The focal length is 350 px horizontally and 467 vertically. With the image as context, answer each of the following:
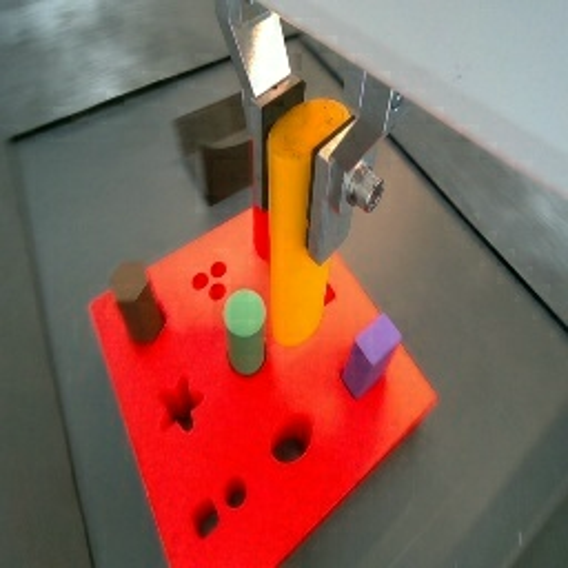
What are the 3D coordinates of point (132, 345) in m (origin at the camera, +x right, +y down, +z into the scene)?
(-0.129, 0.039, 0.308)

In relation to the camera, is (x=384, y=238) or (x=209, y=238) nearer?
(x=209, y=238)

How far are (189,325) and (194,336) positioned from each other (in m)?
0.010

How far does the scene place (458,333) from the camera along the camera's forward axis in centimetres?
38.4

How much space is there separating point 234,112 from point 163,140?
109mm

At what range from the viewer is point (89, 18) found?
0.515 meters

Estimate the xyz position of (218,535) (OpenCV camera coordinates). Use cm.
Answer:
(-4.2, 13.3, 24.6)

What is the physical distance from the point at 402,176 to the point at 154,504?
0.435 metres

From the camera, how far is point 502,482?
1.038 feet

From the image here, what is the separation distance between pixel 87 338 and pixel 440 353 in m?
0.377

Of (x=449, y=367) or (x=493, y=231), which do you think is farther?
(x=493, y=231)

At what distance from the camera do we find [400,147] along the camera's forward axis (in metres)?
0.524

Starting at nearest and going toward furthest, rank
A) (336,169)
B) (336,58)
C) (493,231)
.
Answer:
(336,169) < (493,231) < (336,58)

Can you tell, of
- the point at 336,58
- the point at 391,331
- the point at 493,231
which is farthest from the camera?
the point at 336,58

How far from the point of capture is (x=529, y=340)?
15.11 inches

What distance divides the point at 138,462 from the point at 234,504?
79 millimetres

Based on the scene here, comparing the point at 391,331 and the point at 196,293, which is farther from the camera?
the point at 196,293

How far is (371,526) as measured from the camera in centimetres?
29.6

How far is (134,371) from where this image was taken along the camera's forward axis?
0.975 feet

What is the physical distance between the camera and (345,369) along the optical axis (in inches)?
11.51

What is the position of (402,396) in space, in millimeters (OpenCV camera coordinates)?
(108, 71, 297)

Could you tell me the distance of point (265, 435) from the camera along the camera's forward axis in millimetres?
279

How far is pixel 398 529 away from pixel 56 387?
1.093ft
